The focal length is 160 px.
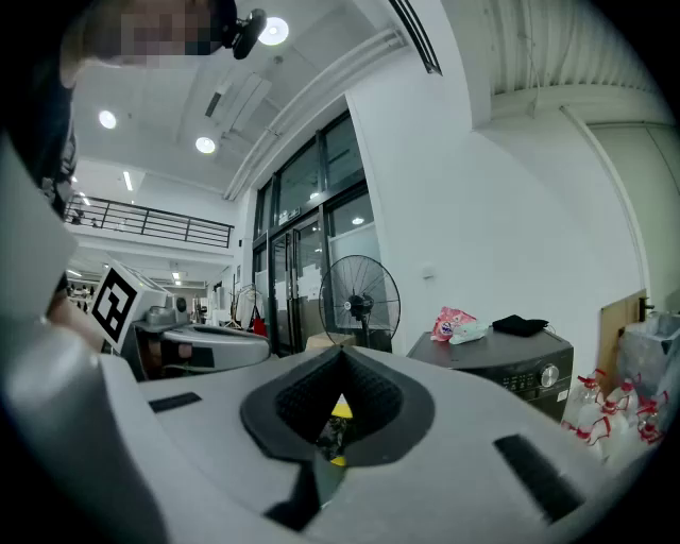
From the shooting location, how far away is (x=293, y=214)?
110.08 inches

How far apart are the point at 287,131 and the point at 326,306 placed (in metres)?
4.05

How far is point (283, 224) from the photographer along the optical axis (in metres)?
2.96

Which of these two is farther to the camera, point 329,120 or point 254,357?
point 329,120

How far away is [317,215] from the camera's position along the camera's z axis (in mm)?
2530

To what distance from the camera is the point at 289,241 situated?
287.1 cm

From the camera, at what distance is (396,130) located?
1431mm

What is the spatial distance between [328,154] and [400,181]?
2205mm

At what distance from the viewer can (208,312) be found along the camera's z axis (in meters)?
3.70

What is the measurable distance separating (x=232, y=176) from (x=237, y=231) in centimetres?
186.1

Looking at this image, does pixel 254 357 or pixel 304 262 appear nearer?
pixel 254 357

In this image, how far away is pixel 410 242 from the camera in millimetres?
1297

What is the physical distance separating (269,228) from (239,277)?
1449 mm

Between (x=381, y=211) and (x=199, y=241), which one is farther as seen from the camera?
(x=199, y=241)

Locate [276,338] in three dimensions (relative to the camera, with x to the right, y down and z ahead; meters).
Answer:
(-1.254, 1.366, 2.844)

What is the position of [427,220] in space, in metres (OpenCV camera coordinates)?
(0.726, -0.403, 1.220)

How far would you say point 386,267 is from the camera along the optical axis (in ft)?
4.63

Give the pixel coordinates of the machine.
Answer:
[511, 366]
